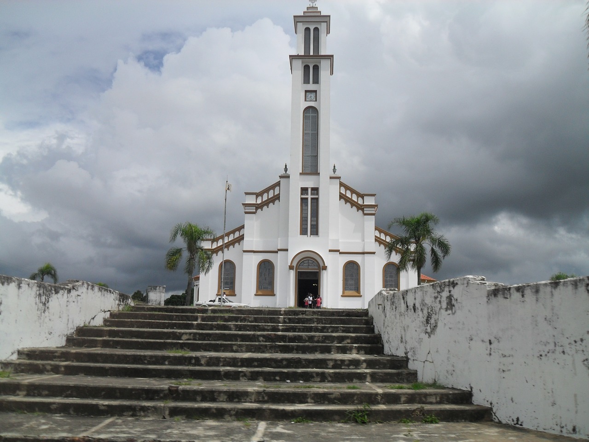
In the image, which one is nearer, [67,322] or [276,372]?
[276,372]

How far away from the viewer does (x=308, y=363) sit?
25.3ft

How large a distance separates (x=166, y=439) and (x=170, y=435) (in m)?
0.16

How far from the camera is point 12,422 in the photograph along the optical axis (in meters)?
5.47

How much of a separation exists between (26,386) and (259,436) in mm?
3458

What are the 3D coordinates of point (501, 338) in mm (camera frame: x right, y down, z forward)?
(2605, 1471, 5863)

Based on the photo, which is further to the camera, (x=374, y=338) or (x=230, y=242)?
(x=230, y=242)

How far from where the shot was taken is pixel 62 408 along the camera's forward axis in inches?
233

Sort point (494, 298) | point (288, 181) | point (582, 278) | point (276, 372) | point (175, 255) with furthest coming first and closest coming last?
1. point (288, 181)
2. point (175, 255)
3. point (276, 372)
4. point (494, 298)
5. point (582, 278)

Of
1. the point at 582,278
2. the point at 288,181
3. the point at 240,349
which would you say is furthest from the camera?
the point at 288,181

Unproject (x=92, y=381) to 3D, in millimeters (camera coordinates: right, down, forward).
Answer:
(-2902, 2306, 6711)

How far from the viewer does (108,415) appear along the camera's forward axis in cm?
588

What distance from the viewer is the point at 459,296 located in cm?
677

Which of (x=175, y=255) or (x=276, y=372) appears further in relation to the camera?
(x=175, y=255)

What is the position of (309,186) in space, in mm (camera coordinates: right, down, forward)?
(882, -2048, 27516)

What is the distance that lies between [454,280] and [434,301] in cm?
58

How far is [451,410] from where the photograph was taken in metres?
5.95

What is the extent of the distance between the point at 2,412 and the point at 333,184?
76.0 ft

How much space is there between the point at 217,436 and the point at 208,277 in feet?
73.3

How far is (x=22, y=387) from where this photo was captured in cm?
635

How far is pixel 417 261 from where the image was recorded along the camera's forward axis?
73.2 feet

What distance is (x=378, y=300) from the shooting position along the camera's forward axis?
32.8 feet

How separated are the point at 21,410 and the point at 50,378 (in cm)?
87
